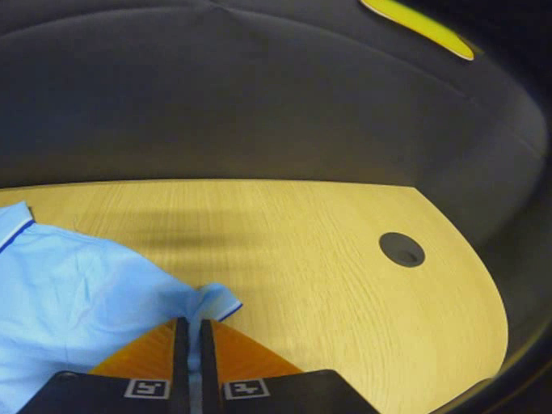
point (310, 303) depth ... 7 inches
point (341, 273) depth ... 9 inches
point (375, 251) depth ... 10 inches
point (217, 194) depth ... 11 inches
